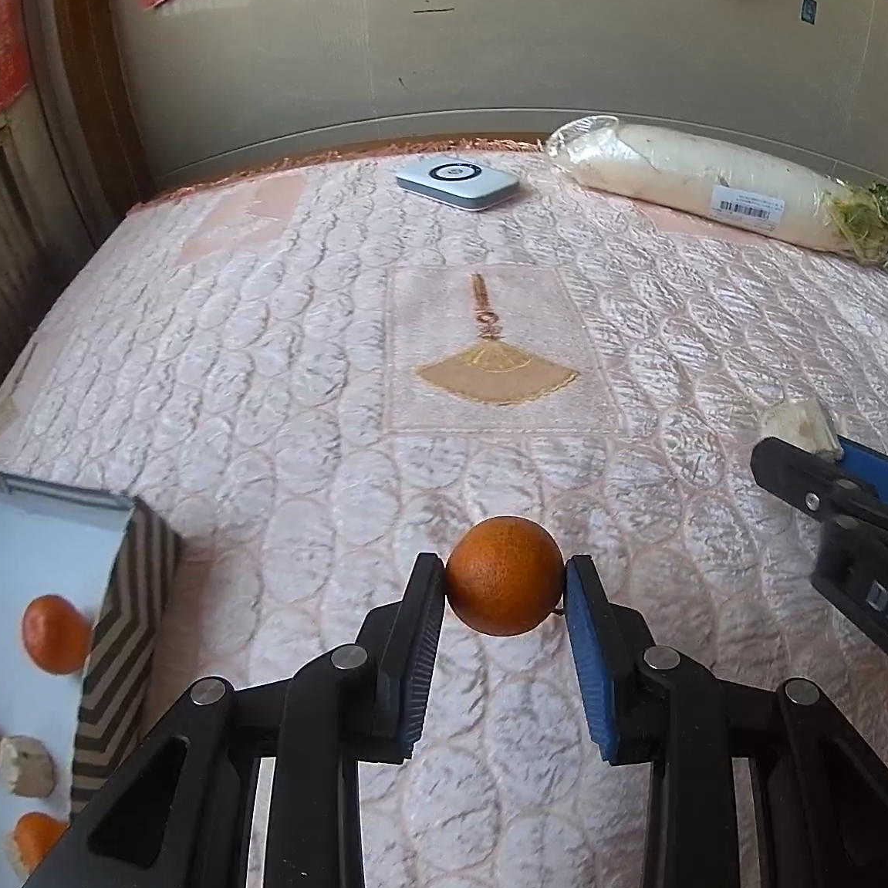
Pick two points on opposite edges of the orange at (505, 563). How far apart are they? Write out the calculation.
Physical span ≈ 3.1 cm
Endpoints: (505, 516), (505, 636)
Span in pixels = 636 − 516 = 120 px
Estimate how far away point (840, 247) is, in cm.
29.9
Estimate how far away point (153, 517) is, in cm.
14.7
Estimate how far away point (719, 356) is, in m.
0.238
